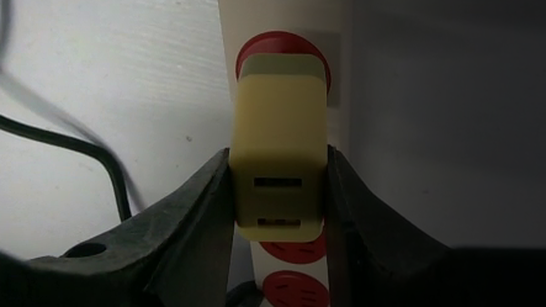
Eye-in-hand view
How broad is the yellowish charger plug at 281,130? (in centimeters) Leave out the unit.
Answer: 2.6
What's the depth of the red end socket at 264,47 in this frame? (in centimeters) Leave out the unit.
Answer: 17.2
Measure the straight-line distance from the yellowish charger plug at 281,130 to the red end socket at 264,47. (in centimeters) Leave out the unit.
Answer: 4.6
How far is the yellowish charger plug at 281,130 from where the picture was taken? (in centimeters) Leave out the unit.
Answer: 13.5
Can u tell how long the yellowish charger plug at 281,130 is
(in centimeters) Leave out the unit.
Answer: 5.9
